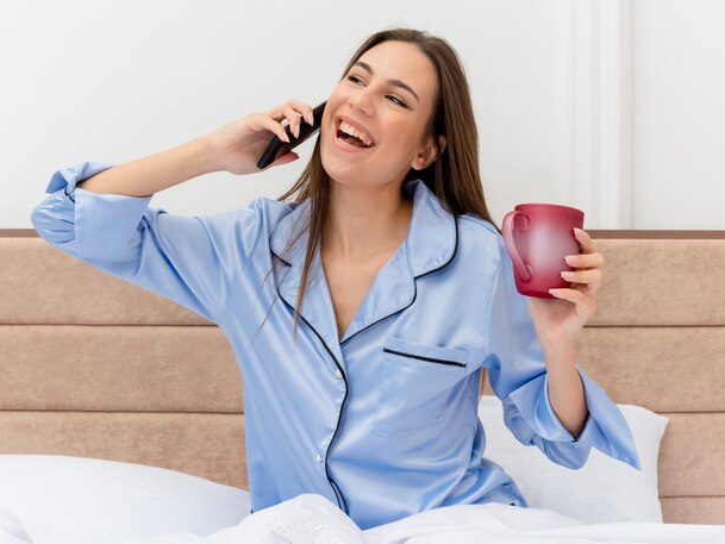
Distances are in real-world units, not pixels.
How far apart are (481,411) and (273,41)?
3.16 feet

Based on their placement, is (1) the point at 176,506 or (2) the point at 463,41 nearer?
(1) the point at 176,506

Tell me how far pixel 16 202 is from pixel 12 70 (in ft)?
1.00

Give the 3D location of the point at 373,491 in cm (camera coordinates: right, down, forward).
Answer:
(2, 37, 148)

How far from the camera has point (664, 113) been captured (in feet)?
6.82

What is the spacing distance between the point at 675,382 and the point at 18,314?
4.81 feet

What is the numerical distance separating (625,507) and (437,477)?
0.43 meters

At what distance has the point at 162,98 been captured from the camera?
2.05 meters

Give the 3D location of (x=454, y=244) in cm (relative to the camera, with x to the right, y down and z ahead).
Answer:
(16, -5, 154)

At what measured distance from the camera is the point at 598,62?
2023 mm

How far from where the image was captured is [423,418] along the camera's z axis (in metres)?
1.48

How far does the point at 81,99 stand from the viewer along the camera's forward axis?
206cm

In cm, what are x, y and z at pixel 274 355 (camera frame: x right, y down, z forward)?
(-15, 14, 151)

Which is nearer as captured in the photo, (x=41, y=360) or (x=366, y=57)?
(x=366, y=57)

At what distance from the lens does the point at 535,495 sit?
170cm

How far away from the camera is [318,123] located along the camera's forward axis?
5.02 ft

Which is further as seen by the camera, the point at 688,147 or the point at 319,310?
the point at 688,147

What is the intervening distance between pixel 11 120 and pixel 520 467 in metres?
1.39

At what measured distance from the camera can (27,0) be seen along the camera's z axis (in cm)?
204

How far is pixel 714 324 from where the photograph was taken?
6.47 ft

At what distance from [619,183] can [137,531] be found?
4.25 ft
